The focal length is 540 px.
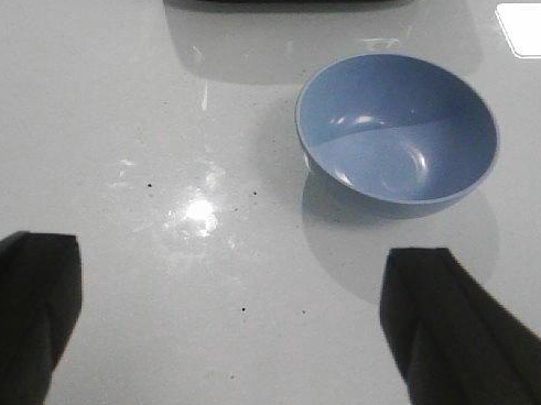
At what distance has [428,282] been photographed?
3.88 inches

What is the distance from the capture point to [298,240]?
381 mm

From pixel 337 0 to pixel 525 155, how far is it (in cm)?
21.7

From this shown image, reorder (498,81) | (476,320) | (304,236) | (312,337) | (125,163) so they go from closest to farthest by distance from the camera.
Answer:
(476,320) < (312,337) < (304,236) < (125,163) < (498,81)

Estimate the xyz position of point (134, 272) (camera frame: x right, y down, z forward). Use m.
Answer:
(-0.091, 0.047, 0.363)

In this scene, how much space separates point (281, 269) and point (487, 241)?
0.145 metres

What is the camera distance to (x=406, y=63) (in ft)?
1.333

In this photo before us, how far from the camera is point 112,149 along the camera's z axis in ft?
1.367

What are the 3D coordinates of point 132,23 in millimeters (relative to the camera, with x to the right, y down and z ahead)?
(-131, -170, 498)

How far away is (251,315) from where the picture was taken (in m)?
0.351

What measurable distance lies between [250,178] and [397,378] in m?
0.166

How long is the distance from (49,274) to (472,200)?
36.4cm

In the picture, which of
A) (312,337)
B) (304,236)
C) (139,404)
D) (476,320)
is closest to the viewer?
(476,320)

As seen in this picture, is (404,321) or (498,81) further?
(498,81)

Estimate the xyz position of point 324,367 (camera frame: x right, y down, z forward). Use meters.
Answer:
(0.032, 0.098, 0.337)

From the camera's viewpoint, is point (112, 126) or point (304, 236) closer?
point (304, 236)

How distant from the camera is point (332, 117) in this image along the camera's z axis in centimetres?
41.7

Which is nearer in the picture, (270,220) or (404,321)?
(404,321)

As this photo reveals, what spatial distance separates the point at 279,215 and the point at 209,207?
51 mm

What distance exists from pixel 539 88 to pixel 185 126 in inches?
11.89

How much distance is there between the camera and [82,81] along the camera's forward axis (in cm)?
45.5

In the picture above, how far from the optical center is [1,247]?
0.098 metres

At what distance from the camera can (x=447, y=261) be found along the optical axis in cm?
10.4
